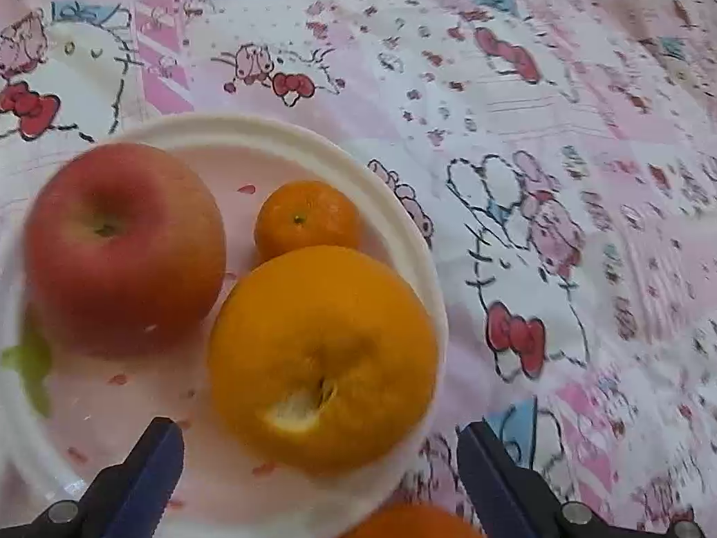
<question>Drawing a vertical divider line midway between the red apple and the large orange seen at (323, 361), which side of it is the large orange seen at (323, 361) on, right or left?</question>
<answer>right</answer>
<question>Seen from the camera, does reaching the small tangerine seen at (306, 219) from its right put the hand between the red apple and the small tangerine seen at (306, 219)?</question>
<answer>no</answer>
